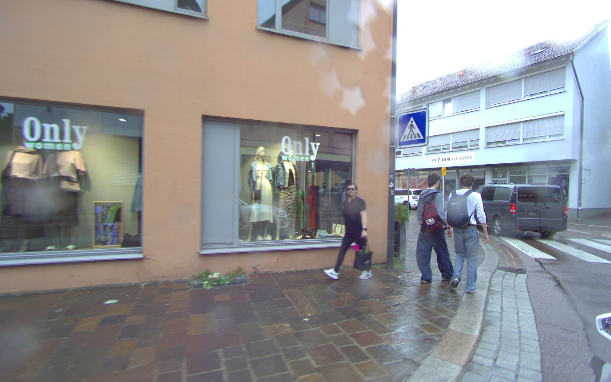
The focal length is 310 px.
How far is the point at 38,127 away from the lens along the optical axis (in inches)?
192

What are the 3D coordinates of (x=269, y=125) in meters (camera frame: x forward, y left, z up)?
(6.30, 0.77, 1.31)

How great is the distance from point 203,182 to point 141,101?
152cm

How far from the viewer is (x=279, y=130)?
6.48m

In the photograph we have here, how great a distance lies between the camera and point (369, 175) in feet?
21.1

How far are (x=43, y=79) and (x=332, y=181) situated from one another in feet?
17.6

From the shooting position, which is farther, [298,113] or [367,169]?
[367,169]

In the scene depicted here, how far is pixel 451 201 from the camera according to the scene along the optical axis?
4.68 metres

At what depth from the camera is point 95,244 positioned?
523 centimetres

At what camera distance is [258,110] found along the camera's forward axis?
219 inches

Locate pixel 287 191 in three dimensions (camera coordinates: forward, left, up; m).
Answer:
(6.45, 0.42, 0.04)

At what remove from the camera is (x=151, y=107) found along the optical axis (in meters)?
4.94

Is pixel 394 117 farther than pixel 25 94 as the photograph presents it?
Yes

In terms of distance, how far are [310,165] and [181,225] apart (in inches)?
495

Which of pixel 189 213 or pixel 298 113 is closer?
pixel 189 213

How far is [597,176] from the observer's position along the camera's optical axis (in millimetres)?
20974

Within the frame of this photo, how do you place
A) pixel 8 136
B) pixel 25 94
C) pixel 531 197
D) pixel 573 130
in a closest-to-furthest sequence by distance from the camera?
pixel 25 94
pixel 8 136
pixel 531 197
pixel 573 130

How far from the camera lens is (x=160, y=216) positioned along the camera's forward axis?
16.5 feet

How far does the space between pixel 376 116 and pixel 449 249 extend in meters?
2.86

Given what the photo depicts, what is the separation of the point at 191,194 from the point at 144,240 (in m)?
0.97

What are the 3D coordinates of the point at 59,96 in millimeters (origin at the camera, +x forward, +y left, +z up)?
(4572, 3620, 1354)

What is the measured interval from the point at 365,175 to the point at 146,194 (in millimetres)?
4002

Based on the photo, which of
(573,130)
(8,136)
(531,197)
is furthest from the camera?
(573,130)
